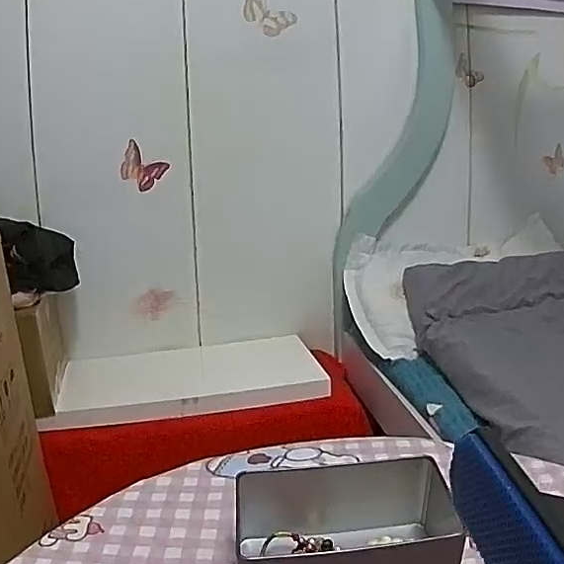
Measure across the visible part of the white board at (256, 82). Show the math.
Physical span ~ 38.2 cm
Edges: (188, 85), (337, 79)
Span in pixels = sqrt((337 - 188)**2 + (85 - 79)**2) = 149 px
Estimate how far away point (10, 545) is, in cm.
92.9
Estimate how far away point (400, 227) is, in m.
1.617
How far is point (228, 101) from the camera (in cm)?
149.3
